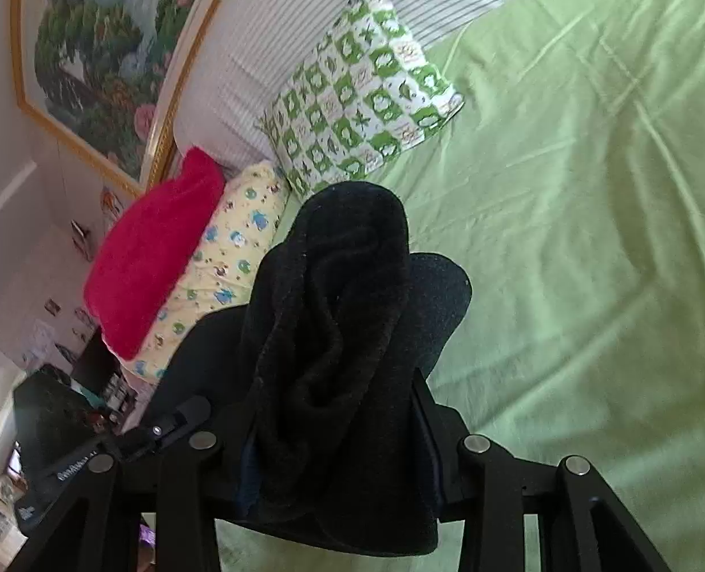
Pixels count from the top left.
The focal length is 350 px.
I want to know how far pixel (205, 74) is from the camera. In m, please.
Roughly 0.55 m.
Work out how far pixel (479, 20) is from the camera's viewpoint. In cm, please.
It's 33 cm away.
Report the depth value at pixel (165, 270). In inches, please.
About 24 in from the camera.
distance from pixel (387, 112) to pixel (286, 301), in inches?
Around 15 in, point to point.
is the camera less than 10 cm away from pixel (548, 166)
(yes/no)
No
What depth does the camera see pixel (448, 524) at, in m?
The camera is 0.15 m from pixel (448, 524).
